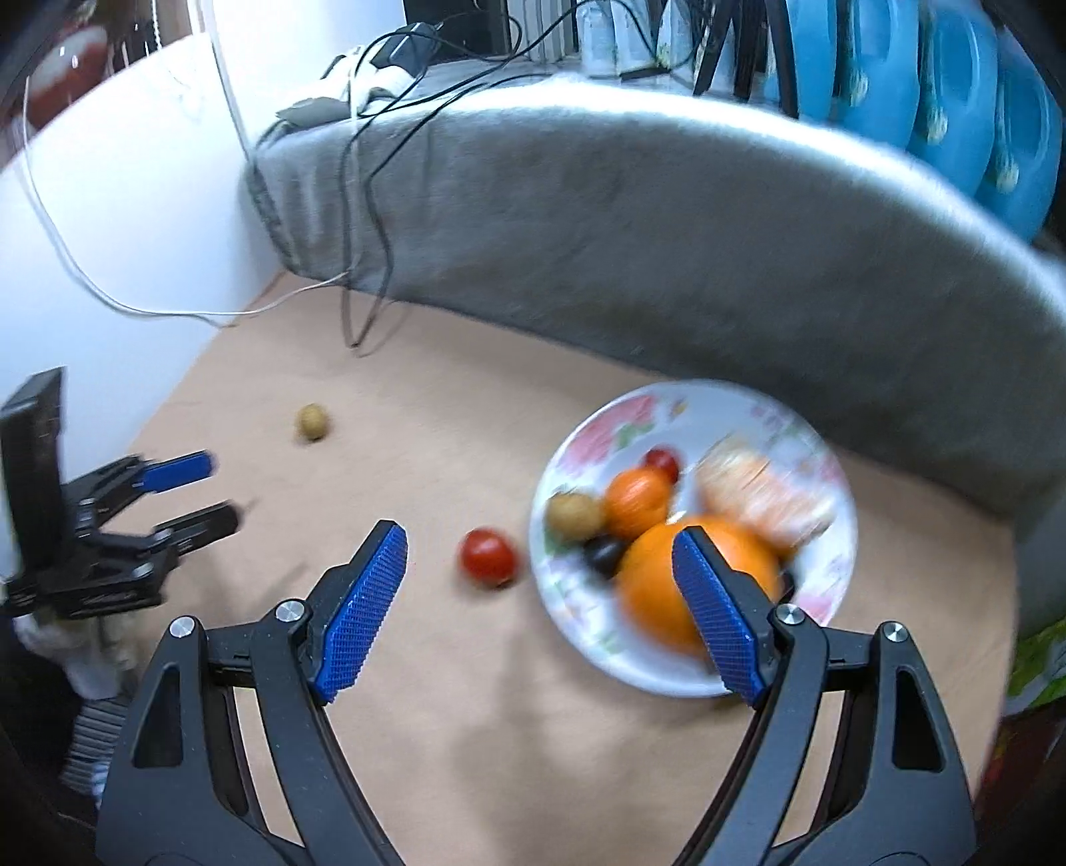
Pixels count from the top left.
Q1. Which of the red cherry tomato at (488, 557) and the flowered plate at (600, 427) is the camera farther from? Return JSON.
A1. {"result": "flowered plate"}

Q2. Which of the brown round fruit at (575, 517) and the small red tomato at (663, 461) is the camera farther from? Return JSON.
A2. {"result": "small red tomato"}

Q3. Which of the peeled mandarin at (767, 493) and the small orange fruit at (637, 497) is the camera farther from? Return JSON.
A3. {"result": "small orange fruit"}

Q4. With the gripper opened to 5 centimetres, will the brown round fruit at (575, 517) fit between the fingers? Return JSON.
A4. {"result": true}

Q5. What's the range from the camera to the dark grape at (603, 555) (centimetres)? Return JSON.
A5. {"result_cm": 18.9}

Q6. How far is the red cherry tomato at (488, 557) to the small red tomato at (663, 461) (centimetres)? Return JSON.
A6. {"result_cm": 10.9}

